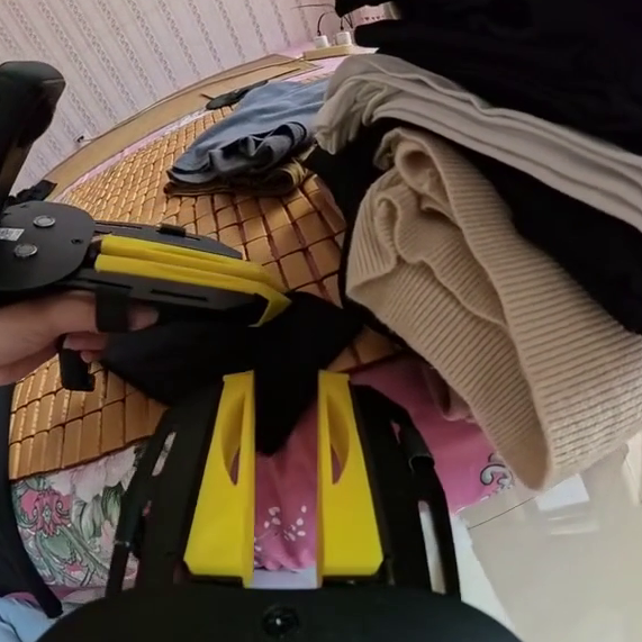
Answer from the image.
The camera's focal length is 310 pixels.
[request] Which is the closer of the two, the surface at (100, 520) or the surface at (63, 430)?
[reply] The surface at (100, 520)
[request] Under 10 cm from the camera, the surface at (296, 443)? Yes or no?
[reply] No
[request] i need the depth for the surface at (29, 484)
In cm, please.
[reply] 19.8 cm
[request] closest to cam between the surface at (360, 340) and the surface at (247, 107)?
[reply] The surface at (360, 340)
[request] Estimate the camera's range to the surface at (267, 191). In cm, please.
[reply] 36.4 cm
